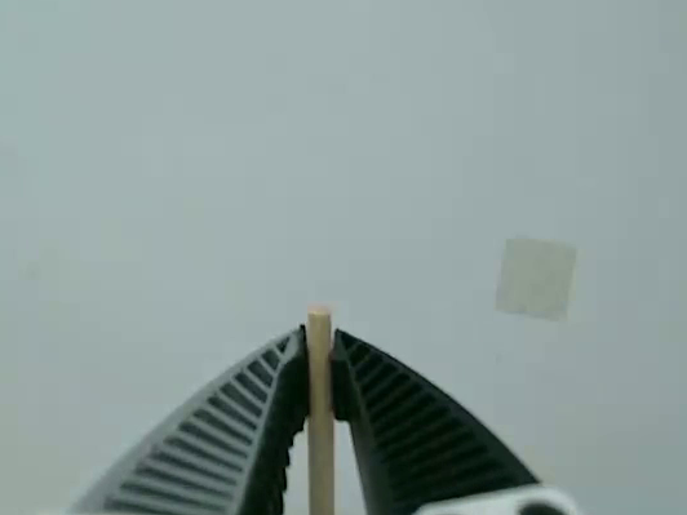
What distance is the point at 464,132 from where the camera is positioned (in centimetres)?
40.1

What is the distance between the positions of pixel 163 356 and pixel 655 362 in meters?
0.354

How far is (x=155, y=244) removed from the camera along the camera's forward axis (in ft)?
1.268

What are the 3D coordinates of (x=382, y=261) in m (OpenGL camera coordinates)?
(0.028, -0.003, -0.406)

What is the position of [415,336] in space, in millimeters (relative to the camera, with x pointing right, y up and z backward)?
(51, -56, -413)

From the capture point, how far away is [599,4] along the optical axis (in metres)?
0.398

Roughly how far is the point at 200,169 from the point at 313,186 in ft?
0.244

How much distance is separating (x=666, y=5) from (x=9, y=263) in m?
0.476

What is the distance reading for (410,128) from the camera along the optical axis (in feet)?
1.306

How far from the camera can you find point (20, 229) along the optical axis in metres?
0.376

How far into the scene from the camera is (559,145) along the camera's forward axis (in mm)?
408

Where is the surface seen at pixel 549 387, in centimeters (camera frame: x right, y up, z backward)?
(15.1, -9.6, -42.6)

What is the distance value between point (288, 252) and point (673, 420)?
0.316m

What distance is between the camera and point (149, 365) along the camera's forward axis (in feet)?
1.286

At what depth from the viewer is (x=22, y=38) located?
36.7 centimetres

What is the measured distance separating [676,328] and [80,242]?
0.424 m

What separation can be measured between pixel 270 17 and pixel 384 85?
8.6 centimetres

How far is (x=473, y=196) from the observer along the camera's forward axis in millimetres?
407
